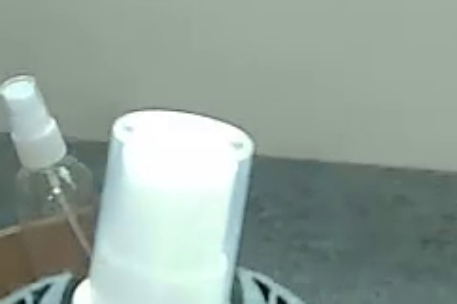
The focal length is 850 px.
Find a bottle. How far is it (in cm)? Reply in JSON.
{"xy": [57, 193], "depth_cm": 41.2}
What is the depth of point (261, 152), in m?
0.574
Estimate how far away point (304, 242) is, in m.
0.483
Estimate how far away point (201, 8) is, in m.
0.535
